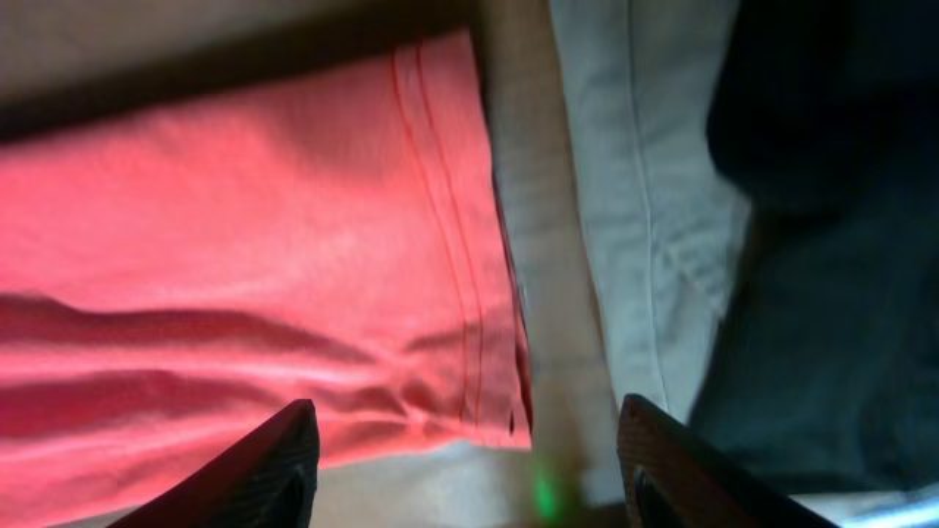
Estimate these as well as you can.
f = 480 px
Q: With depth held fixed, what translation aligns the gripper with the stitched fabric at (253, 261)? (Unit: centimetres)
A: left: 7.1 / up: 0.5
Q: How far ahead of the fingertips, along the approach axis, is the stitched fabric at (253, 261)? (Unit: centimetres) Just the number.
A: 7.2
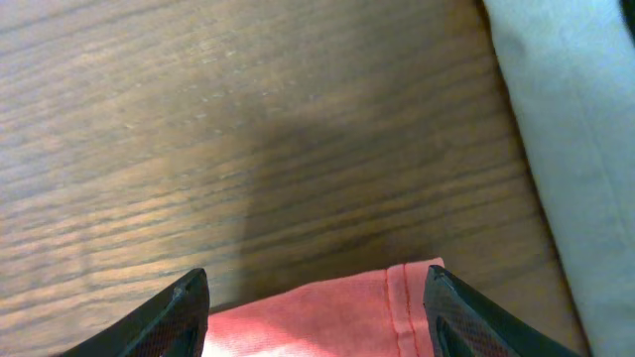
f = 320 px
Q: With depth held fixed, what translation aligns the gripper with the stitched fabric at (351, 316)? (Unit: centimetres)
A: right: 1.3 / down: 1.9
Q: How far ahead of the fingertips, along the approach axis, is the stitched fabric at (351, 316)? (Unit: centimetres) Just the number.
A: 0.9
